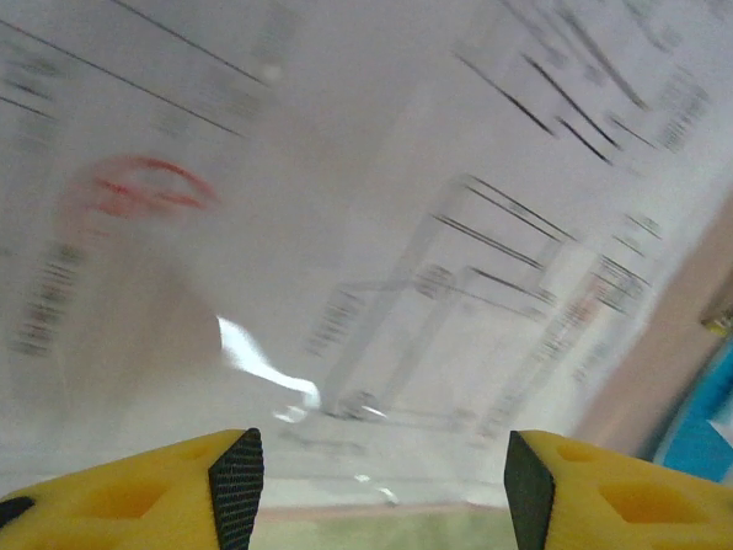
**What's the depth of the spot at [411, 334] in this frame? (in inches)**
5.2 in

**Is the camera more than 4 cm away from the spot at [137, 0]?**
Yes

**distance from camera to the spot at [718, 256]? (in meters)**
0.194 m

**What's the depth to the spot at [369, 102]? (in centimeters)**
9.4 cm

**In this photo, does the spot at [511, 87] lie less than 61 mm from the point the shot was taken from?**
No

